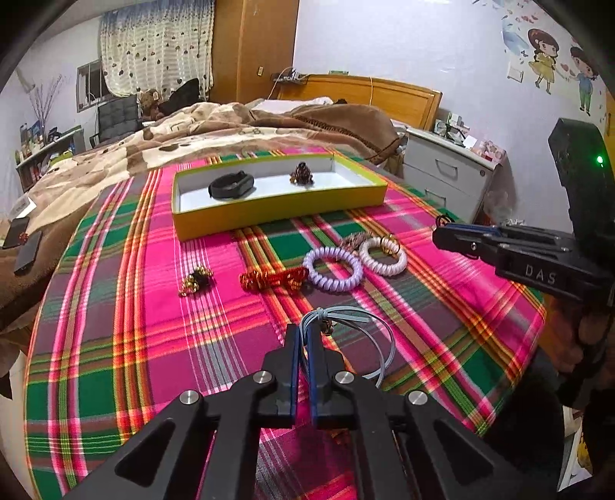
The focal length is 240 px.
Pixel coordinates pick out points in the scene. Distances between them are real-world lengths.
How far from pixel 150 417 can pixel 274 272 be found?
153 mm

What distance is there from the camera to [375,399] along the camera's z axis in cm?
6.6

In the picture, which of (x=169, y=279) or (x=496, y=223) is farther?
(x=496, y=223)

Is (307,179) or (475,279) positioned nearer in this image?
(475,279)

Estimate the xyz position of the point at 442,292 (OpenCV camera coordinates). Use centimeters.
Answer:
(13.5, 2.3, 20.3)

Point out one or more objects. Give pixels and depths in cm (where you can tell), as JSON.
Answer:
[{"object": "white coil bracelet", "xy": [383, 257]}, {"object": "small gold-black charm", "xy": [198, 281], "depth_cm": 17.9}, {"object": "grey-blue cord bracelet", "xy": [358, 339]}]

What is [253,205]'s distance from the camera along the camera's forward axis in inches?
9.37

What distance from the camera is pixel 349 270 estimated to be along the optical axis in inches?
8.48

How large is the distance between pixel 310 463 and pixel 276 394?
2.63 inches

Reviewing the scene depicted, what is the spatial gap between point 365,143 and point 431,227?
725mm

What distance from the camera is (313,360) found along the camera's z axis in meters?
0.09

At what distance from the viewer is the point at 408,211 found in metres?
0.33

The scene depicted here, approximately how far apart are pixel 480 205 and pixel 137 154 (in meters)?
1.34

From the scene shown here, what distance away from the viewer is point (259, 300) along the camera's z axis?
7.09 inches

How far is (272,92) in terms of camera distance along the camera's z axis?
171.3cm

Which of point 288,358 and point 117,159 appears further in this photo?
point 117,159

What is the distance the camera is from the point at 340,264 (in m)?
0.22

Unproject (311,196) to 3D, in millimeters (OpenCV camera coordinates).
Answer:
(8, -83, 265)
